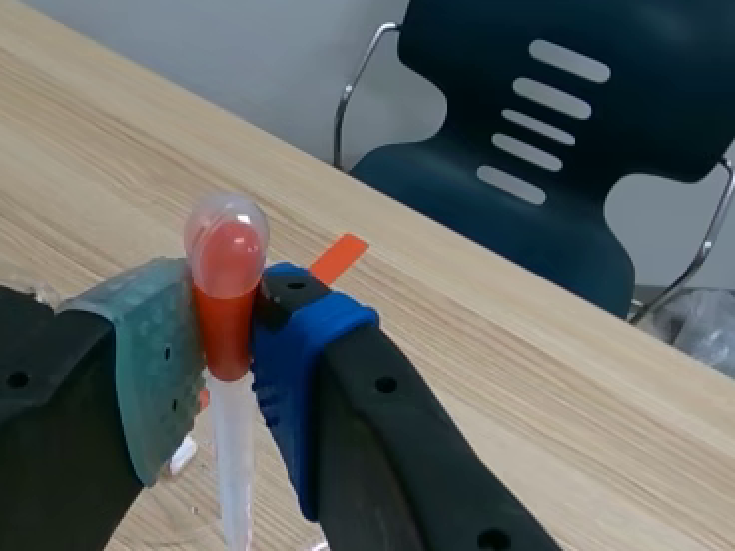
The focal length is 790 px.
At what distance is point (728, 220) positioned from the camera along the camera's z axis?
1624 mm

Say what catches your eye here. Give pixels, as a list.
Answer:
- pipette (232,490)

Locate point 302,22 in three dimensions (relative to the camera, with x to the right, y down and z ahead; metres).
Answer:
(-0.097, -0.375, 1.156)

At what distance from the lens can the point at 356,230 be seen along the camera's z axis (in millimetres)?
561

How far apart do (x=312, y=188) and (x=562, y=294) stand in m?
0.196

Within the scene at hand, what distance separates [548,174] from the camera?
1.180m

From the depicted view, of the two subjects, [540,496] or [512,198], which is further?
[512,198]

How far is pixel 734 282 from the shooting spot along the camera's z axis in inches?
70.00

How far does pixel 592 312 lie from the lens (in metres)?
0.562

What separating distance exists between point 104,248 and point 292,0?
749 millimetres

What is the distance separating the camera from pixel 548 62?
41.81 inches

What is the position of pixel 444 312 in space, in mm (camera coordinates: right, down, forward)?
(50, 24, 524)

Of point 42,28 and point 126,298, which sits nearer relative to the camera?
point 126,298

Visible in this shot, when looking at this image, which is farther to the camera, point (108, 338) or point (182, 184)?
point (182, 184)

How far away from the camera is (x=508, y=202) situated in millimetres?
1185

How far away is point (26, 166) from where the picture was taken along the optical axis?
52.2cm

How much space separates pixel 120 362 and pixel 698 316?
5.584 ft

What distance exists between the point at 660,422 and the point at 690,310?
4.099 feet
